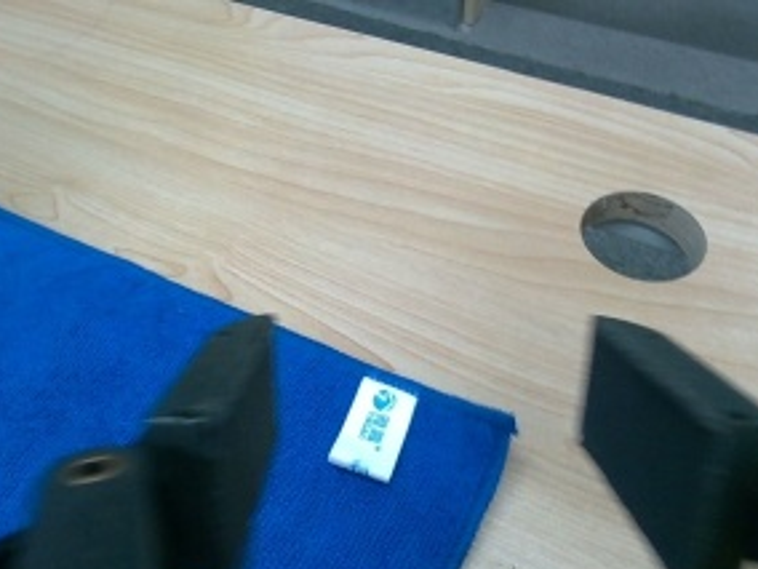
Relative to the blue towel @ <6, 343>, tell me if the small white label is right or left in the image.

Right

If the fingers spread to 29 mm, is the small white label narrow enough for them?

Yes

